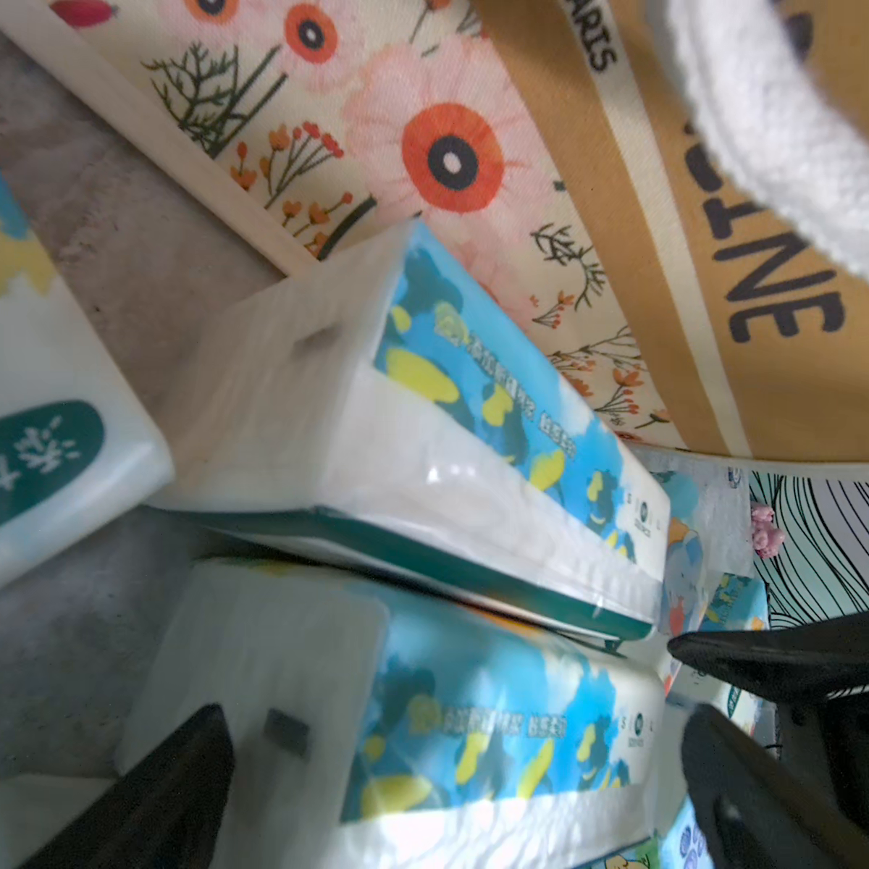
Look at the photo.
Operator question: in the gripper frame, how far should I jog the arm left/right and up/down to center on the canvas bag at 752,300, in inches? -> 3.5 inches right / 2.3 inches up.
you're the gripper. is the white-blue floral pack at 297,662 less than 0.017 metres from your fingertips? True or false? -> False.
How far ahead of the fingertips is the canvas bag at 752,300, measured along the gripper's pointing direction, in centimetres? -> 8.8 centimetres.
